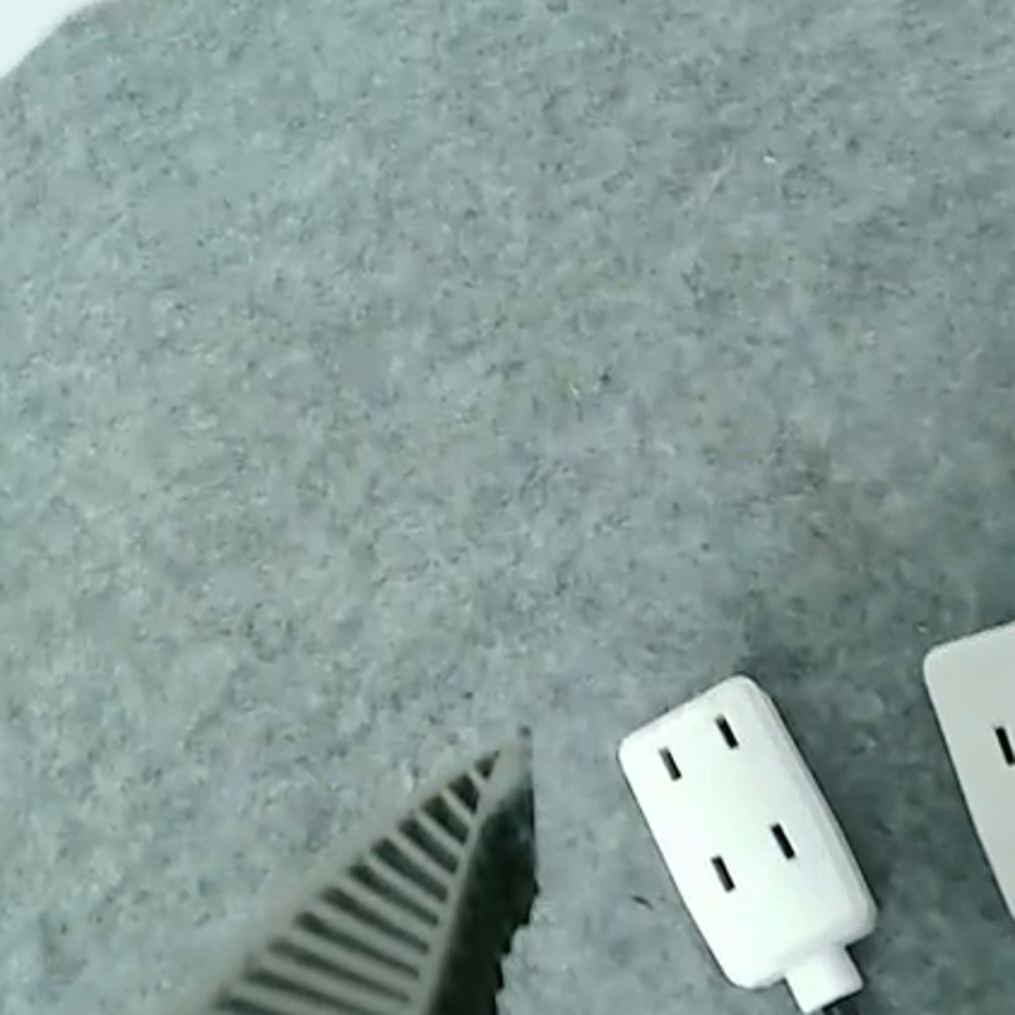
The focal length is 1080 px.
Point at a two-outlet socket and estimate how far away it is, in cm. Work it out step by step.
Location: (746, 831)
Edges: (679, 707), (833, 1000)
Size in the image = √((833 - 679)² + (1000 - 707)²) = 331 px
Physical size ≈ 5.4 cm
Depth = focal length · physical size / size in the image = 1080 · 5.4 / 331 = 17.6 cm
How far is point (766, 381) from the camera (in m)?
0.228
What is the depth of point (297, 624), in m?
0.239
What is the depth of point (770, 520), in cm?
21.8
